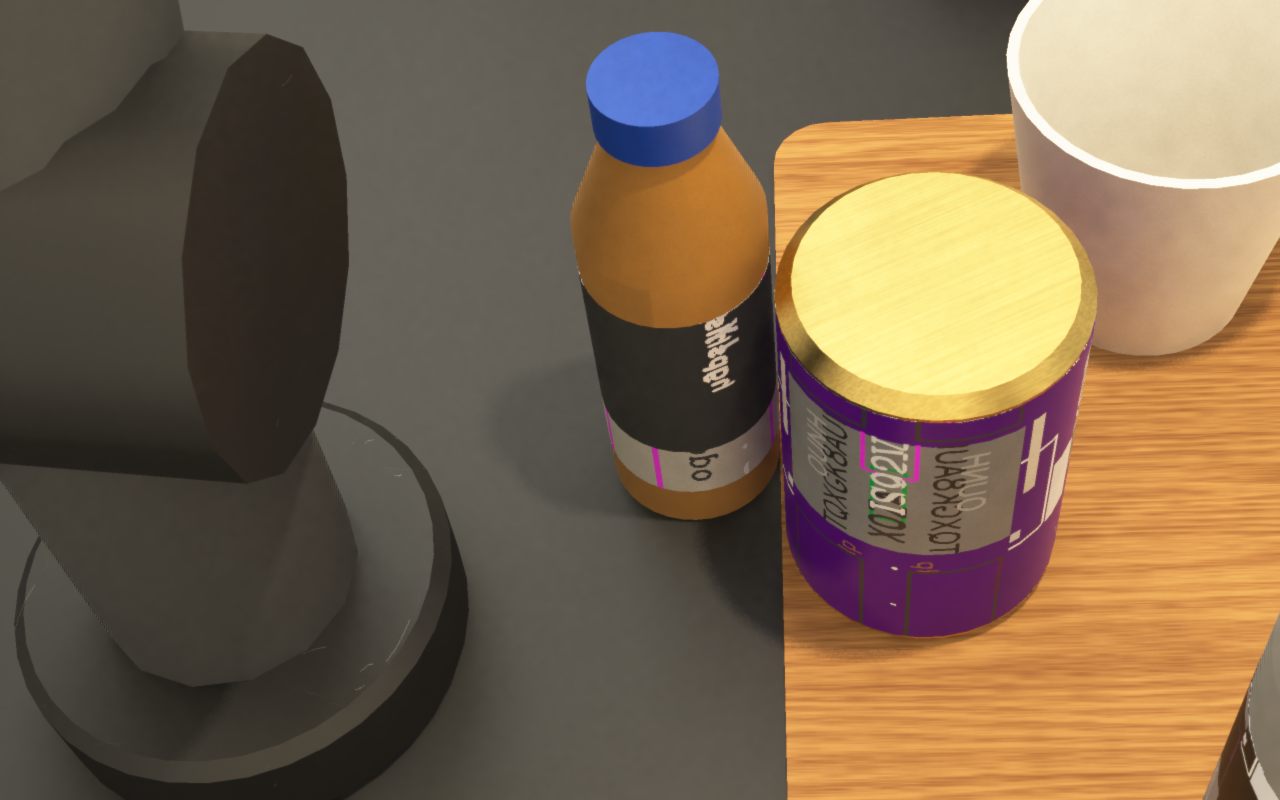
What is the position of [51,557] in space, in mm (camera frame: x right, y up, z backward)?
(-158, -42, -481)

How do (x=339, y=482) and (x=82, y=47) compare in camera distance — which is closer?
(x=82, y=47)

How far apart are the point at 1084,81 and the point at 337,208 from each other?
0.242 meters

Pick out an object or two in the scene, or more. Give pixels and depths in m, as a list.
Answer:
- bottle [676,282]: 0.423 m

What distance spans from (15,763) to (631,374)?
0.655 feet

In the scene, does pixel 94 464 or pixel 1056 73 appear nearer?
pixel 94 464

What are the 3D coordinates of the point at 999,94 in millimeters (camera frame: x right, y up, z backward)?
(120, 102, -595)

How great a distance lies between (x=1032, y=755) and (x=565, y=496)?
0.150m

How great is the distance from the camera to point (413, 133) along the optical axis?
0.610 metres

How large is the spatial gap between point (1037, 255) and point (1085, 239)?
0.261ft

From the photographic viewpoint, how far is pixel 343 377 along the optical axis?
55.2 cm

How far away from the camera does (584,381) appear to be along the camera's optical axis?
54.2 cm

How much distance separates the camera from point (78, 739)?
45.1 cm

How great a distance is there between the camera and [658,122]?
1.290ft

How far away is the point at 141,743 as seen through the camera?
1.463 feet

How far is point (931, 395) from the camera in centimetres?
39.2

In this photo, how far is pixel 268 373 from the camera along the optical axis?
360 mm
